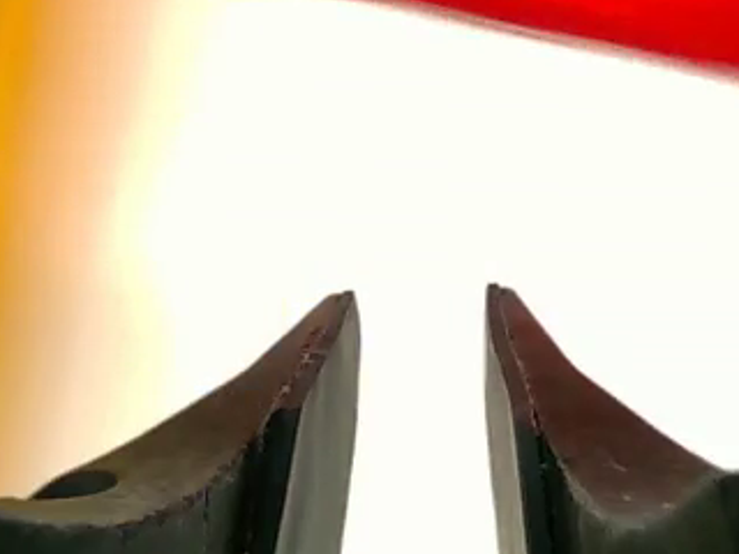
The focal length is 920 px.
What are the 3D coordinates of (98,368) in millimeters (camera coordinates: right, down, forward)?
(-97, 32, 343)

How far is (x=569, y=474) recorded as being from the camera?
0.249 ft

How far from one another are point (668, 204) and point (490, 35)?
0.084 m

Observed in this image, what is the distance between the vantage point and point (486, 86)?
310 mm

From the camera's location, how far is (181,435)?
0.300ft

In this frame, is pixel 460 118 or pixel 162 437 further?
pixel 460 118

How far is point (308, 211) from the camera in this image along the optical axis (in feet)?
1.067

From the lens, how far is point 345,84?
323mm

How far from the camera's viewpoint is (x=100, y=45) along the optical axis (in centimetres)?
34.8

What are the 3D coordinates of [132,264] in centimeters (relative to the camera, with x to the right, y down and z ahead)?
(-8.5, -0.5, 34.2)

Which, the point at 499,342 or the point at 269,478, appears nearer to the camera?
the point at 269,478

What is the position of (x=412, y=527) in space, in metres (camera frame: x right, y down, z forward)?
(0.015, 0.083, 0.312)

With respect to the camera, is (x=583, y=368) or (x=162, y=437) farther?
(x=583, y=368)

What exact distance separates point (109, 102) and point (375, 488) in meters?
0.171

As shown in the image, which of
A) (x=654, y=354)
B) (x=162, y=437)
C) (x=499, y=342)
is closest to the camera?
(x=162, y=437)

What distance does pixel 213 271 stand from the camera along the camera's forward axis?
0.334m

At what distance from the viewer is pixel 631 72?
0.297 meters

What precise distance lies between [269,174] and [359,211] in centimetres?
3.6

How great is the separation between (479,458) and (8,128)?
0.208m

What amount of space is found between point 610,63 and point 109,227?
19.0cm

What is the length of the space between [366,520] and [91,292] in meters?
0.130

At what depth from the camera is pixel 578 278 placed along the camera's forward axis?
0.300m

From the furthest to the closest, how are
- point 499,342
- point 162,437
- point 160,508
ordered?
point 499,342 → point 162,437 → point 160,508
